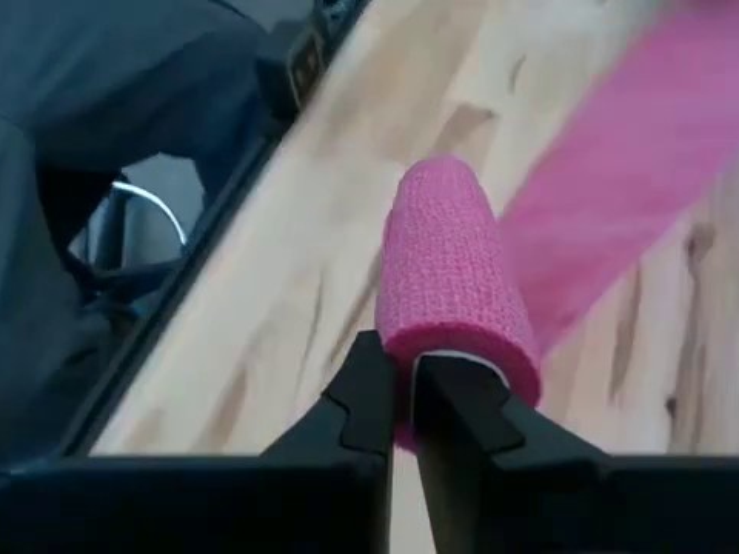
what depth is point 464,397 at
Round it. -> 7 cm.
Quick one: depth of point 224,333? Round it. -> 30 cm.
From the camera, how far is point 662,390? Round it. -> 27 cm.
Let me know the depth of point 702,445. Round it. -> 26 cm.
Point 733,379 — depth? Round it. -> 27 cm.
